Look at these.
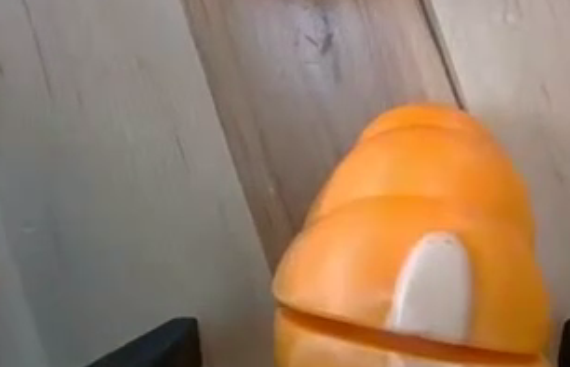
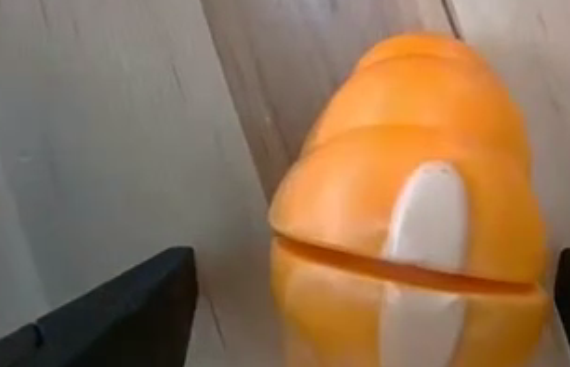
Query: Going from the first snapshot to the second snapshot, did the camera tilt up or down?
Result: down
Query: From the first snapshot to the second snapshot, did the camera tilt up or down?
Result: down
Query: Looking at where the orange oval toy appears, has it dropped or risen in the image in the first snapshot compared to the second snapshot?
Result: dropped
